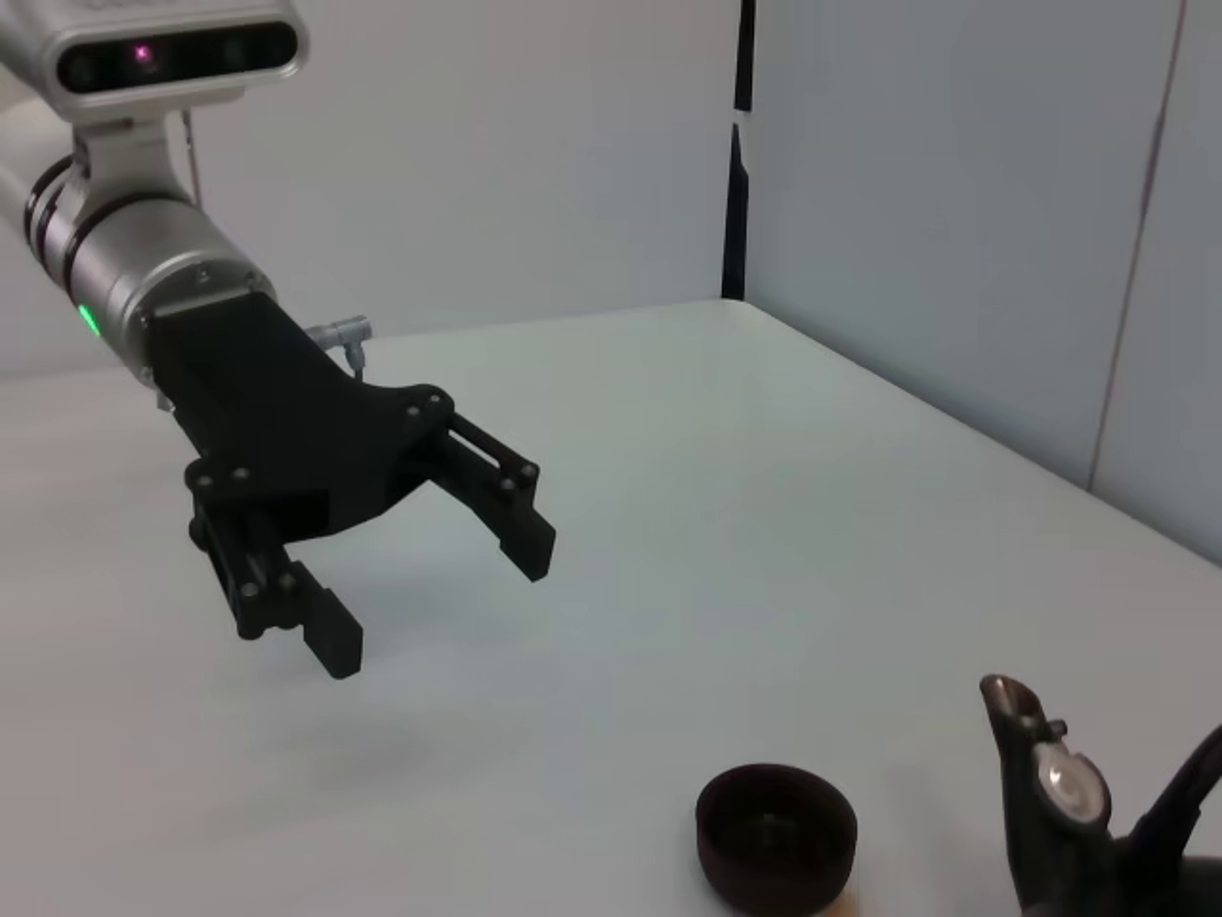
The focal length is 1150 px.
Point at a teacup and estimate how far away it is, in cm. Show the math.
Pixel: (774, 831)
Edge pixels: (697, 840), (856, 840)
Size in pixels = 856 - 697 = 159 px
Physical size ≈ 4.9 cm
Depth = focal length × physical size / size in pixels = 1150 × 4.9 / 159 = 35.4 cm
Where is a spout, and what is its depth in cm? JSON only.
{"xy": [1041, 791], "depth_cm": 30.6}
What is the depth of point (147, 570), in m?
0.547
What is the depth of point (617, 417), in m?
0.733
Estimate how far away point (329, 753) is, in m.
0.432
